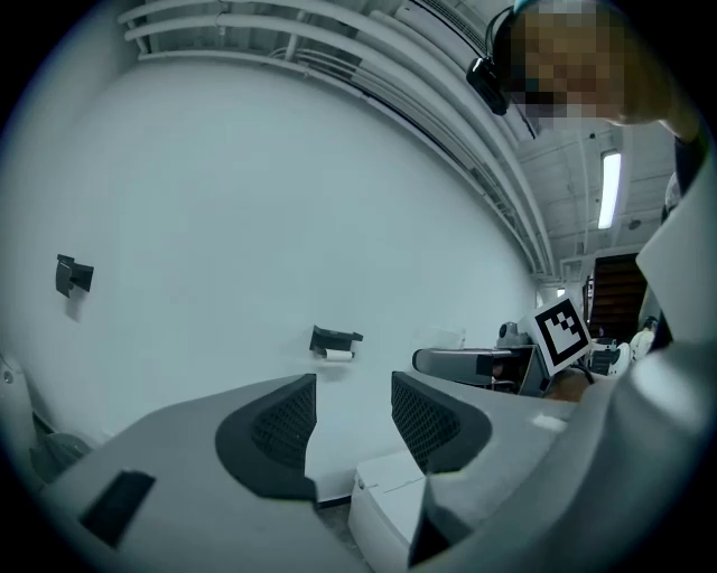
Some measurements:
Between the spot at (332,168) and the spot at (277,224), the lens is nearest to the spot at (277,224).
In camera coordinates, the spot at (378,421) has a depth of 72.6 cm.
The camera is separated from the spot at (385,297) by 79.6 cm.
Out of the spot at (482,259) and the spot at (370,186), the one further from the camera is the spot at (482,259).
Measured from the camera, the spot at (378,169) is 84.5 cm away.
